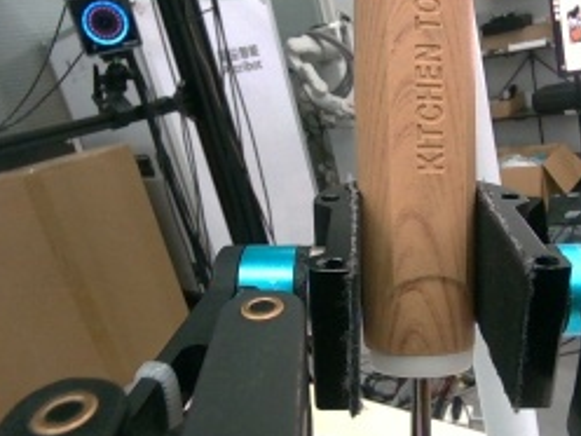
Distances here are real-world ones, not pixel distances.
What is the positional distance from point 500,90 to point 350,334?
322.6 cm

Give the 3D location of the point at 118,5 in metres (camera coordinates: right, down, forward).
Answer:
(-0.381, -0.477, 1.194)

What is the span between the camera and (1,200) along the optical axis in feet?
5.957

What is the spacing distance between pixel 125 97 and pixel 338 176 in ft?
6.890

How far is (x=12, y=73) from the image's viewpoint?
283.6cm

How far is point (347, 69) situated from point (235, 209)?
178.8 centimetres

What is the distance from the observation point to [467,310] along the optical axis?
96mm

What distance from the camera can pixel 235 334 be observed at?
0.218 feet

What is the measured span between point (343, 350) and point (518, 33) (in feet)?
10.229

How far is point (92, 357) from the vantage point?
1967 mm

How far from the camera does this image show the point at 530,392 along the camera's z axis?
0.250 ft

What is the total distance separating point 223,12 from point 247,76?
28.8 cm

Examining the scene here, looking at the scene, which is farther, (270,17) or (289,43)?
(289,43)

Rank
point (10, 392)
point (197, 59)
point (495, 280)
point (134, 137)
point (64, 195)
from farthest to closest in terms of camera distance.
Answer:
point (134, 137) → point (64, 195) → point (10, 392) → point (197, 59) → point (495, 280)

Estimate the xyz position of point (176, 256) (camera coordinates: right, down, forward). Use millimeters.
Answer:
(-488, 169, 2330)

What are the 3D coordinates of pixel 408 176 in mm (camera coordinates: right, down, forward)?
(23, -8, 96)

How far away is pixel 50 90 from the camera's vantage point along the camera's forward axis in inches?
108.36

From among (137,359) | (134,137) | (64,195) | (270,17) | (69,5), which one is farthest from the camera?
(270,17)

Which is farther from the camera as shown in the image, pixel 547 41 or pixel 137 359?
pixel 547 41

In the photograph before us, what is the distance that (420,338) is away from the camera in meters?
0.096

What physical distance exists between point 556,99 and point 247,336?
9.910ft

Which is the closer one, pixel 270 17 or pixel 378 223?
pixel 378 223

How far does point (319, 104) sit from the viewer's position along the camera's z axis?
2889 mm
